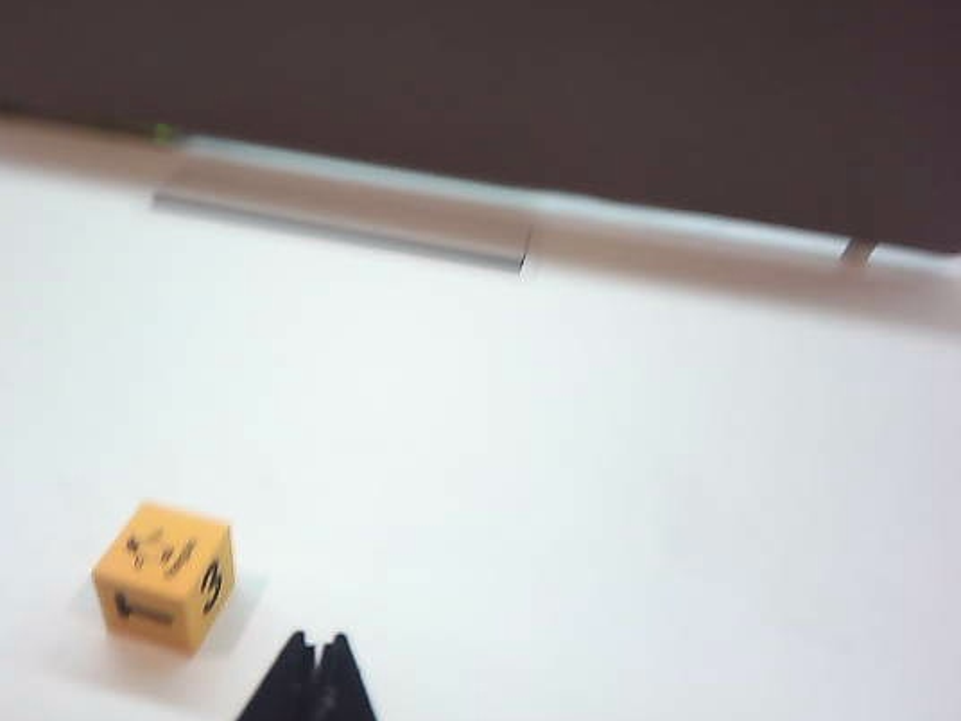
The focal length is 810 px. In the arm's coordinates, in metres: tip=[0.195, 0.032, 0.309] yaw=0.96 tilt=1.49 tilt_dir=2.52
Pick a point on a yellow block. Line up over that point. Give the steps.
Yellow block: at (165, 576)
Spot straight below the gripper: below the image
Offset right in the image ≈ -0.085 m
Offset up in the image ≈ 0.195 m
Image right, in the arm's axes = (cos(yaw), sin(yaw)) = (cos(0.96), sin(0.96)) = (0.574, 0.819)
Image up, in the arm's axes = (-sin(yaw), cos(yaw)) = (-0.819, 0.574)
Move = offset right * image right + offset up * image up = -0.085 * (0.574, 0.819) + 0.195 * (-0.819, 0.574) = (-0.208, 0.042) m
Goal = tip + move = (0.195, 0.032) + (-0.208, 0.042) = (-0.013, 0.074) m
Length of the move = sqrt((-0.208)^2 + 0.042^2) = 0.212 m
Lined up already (within 0.02 m)? 0.212 >= 0.02, so no
